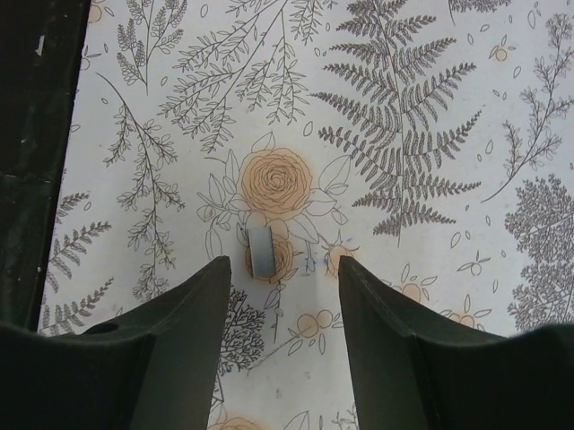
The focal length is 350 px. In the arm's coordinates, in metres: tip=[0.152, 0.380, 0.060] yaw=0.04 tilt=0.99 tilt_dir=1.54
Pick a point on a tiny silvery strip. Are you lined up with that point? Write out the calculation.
Tiny silvery strip: at (260, 236)
Spot straight below the gripper: (277, 262)
Error right in the picture ≈ -0.008 m
Error up in the picture ≈ 0.014 m
Picture right, in the arm's axes = (cos(yaw), sin(yaw)) = (cos(0.04), sin(0.04)) = (0.999, 0.040)
Picture up, in the arm's axes = (-sin(yaw), cos(yaw)) = (-0.040, 0.999)
Move = error right * picture right + error up * picture up = -0.008 * (0.999, 0.040) + 0.014 * (-0.040, 0.999) = (-0.009, 0.014) m
Target = tip + move = (0.152, 0.380) + (-0.009, 0.014) = (0.143, 0.394) m
Length of the move = sqrt((-0.009)^2 + 0.014^2) = 0.017 m
Lined up (within 0.02 m)? 0.017 < 0.02, so yes
